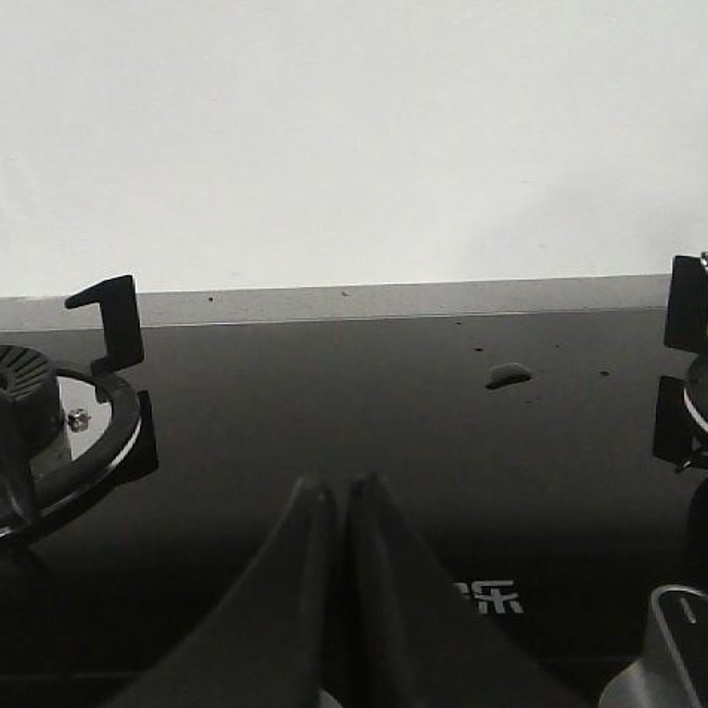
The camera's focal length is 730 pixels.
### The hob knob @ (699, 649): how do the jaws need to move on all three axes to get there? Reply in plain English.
Estimate: 77 millimeters right, 49 millimeters down and 25 millimeters forward.

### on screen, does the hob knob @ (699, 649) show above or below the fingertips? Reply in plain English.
The hob knob @ (699, 649) appears below the fingertips in the picture.

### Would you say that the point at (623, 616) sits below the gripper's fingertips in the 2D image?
Yes.

